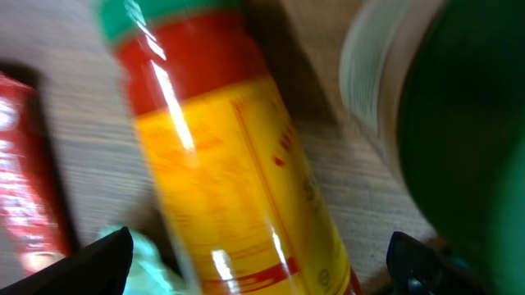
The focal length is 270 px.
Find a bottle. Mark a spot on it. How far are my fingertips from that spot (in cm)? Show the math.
Where the fingertips would meet: pixel (259, 244), depth ≈ 9.5 cm
Bottle: pixel (257, 242), depth ≈ 7.0 cm
Ahead = object depth − fingertip depth = 7.0 − 9.5 = -2.5 cm
Right of the fingertips ≈ 0.0 cm
Down from the fingertips ≈ -1.0 cm
Straight-line distance = √(ahead² + right² + down²) = √((-2.5)² + 0.0² + (-1.0)²) = 2.7 cm
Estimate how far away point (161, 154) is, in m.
0.070
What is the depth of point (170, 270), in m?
0.133
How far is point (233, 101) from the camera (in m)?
0.066
